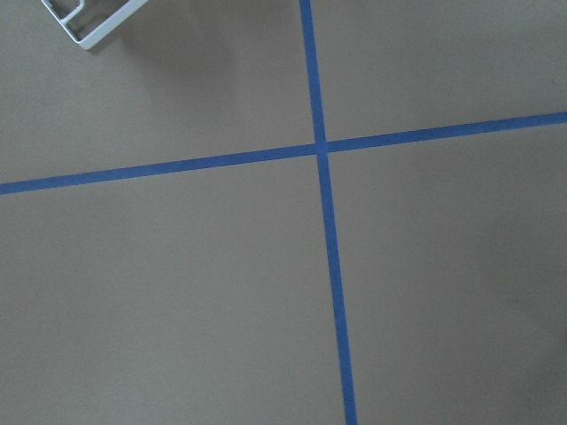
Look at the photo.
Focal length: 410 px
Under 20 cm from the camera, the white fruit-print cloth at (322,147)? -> I can't tell, because I don't see any white fruit-print cloth.
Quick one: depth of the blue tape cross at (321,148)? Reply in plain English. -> 36.4 cm or so.
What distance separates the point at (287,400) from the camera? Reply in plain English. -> 36.0 cm.
